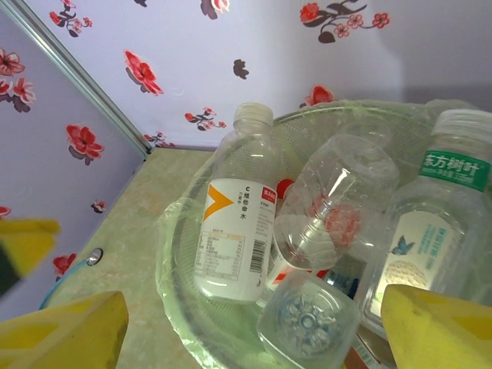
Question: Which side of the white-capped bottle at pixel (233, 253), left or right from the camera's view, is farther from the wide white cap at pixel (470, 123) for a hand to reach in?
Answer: left

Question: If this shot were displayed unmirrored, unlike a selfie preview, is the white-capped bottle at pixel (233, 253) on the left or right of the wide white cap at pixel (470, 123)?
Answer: left

